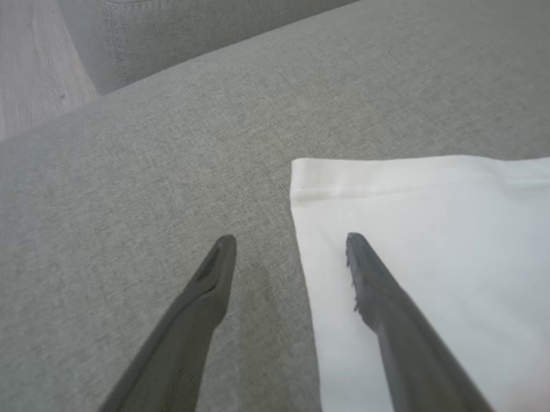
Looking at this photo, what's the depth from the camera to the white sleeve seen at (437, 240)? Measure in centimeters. The white sleeve seen at (437, 240) sits about 10.6 centimeters away.
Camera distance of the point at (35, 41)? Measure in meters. Depth: 0.681 meters.
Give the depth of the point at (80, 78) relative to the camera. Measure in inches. The camera is 25.2 inches from the point at (80, 78).
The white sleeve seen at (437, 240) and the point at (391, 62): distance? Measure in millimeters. Around 104 millimeters, point to point.
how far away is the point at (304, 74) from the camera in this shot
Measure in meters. Roughly 0.150 meters from the viewpoint.
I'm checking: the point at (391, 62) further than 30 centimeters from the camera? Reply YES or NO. NO
